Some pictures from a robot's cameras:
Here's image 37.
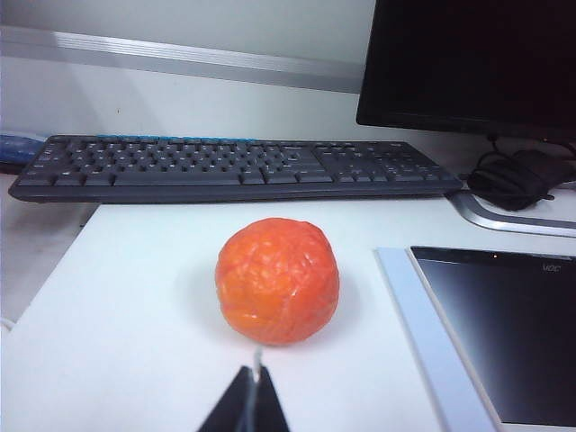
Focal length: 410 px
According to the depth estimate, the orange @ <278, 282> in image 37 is 218 millimetres from the camera.
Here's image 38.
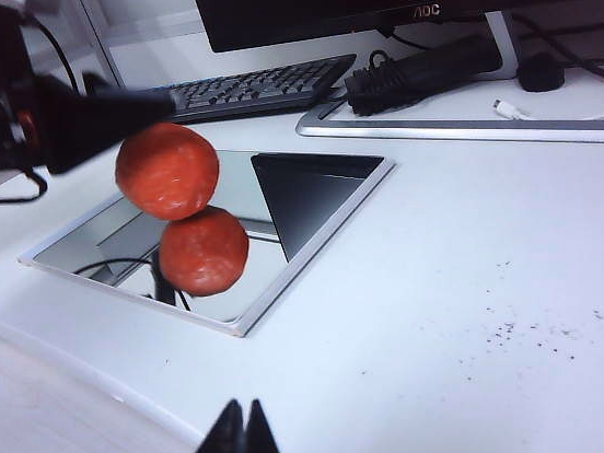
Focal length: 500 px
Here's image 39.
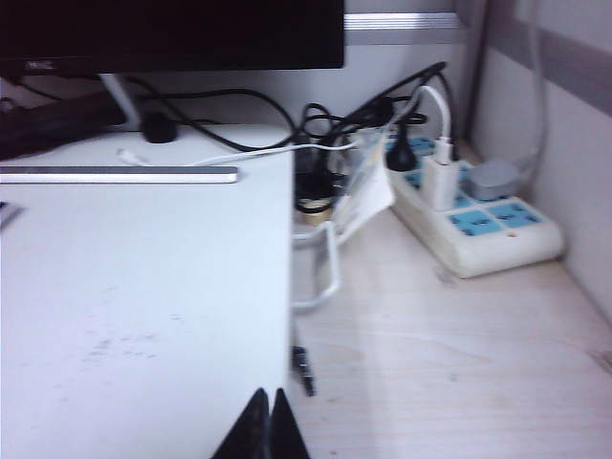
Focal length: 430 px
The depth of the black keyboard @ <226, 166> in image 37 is 425 millimetres.
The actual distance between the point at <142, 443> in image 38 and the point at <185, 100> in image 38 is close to 508 millimetres.
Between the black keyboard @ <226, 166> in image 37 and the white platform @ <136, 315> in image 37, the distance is 205 millimetres.
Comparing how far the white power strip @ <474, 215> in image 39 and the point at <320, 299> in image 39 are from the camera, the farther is the white power strip @ <474, 215> in image 39.
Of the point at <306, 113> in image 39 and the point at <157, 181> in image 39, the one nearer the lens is the point at <157, 181> in image 39.
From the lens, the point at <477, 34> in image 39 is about 531 millimetres away.
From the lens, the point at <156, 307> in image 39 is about 255 millimetres away.
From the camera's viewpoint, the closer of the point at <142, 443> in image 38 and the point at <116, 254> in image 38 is the point at <142, 443> in image 38.
